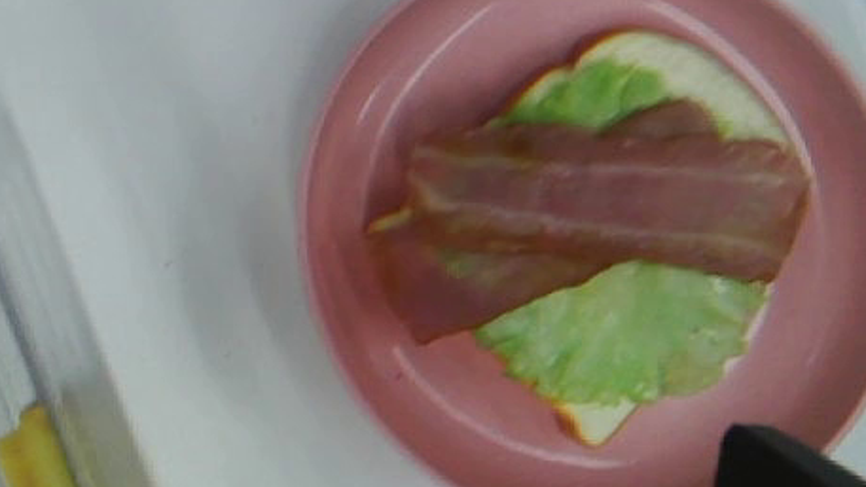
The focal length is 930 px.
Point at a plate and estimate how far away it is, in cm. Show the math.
Location: (510, 14)
Edges: (351, 380), (850, 82)
Size in the image = √((850 − 351)² + (380 − 82)²) = 581 px
Actual size ≈ 19.7 cm
Depth = focal length × actual size ÷ size in the image = 930 × 19.7 ÷ 581 = 31.5 cm
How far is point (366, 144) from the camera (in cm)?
33.3
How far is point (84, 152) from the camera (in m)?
0.336
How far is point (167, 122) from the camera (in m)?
0.338
